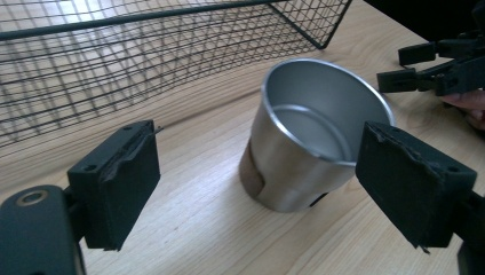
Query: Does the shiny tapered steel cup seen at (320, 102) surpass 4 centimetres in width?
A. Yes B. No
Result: A. Yes
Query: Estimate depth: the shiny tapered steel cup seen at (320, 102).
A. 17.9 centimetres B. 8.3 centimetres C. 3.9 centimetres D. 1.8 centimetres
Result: A. 17.9 centimetres
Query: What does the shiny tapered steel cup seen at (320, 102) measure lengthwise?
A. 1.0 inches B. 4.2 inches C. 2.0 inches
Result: B. 4.2 inches
